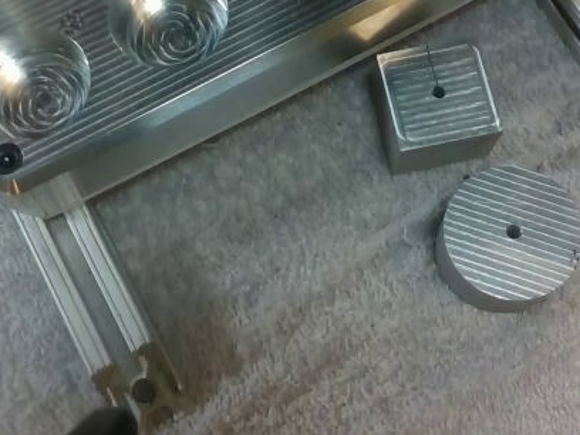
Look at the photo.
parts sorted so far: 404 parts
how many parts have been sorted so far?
404 parts have been sorted so far.
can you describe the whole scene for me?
a grey, carpet-like surface fills most of the view, with a square metal block and a round one on the right, both with ridged tops and a small dark hole. a big ridged metal piece with shiny rounded hollows or domes cuts across the top left. below it, a pair of pale metal rails runs down toward a dark shape at the bottom edge.
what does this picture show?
it shows a square metal block and a round metal disc lying on a grey fuzzy surface next to a larger ridged metal plate.
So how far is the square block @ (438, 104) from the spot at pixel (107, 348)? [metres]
0.146
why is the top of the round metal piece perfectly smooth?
it isn't smooth, its top is covered in parallel ridges.
